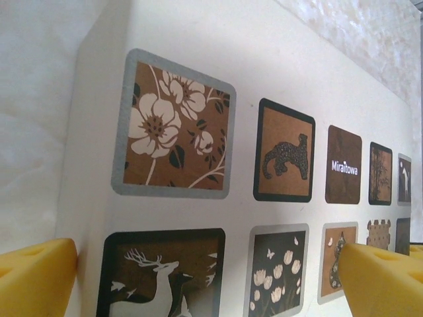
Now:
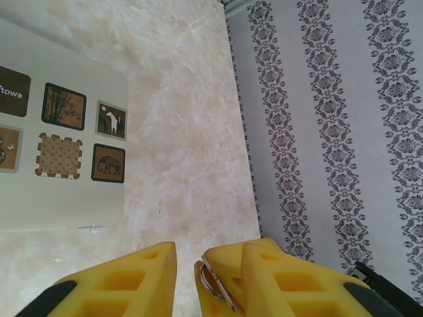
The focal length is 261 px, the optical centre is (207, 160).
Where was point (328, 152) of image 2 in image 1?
out of view
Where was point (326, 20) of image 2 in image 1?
out of view
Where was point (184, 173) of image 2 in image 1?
hidden
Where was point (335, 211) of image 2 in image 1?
out of view
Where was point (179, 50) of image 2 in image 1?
[382, 77]
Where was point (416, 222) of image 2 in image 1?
out of view
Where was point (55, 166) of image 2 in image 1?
hidden
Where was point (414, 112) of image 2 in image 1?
out of view
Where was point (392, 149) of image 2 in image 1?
out of view
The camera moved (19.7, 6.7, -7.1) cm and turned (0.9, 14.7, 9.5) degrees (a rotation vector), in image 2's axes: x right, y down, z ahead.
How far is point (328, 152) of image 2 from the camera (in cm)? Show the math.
Match in image 1: out of view, so can't triangulate
Estimated depth ≈ 63.4 cm
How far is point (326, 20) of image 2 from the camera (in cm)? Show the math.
Match in image 1: out of view, so can't triangulate
Estimated depth ≈ 61.5 cm
